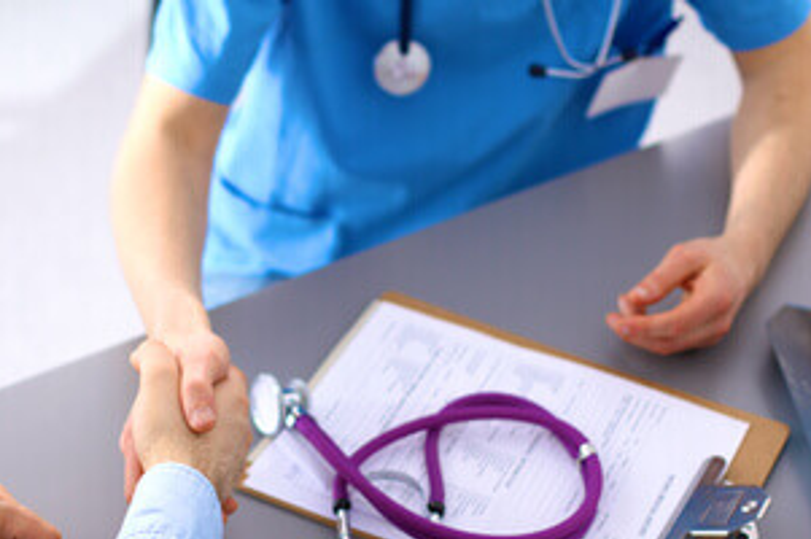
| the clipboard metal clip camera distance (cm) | 122 |
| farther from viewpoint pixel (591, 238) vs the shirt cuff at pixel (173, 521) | pixel (591, 238) |
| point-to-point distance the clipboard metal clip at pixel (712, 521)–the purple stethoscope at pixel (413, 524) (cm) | 20 |
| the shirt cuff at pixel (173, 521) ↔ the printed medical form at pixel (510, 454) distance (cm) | 27 |
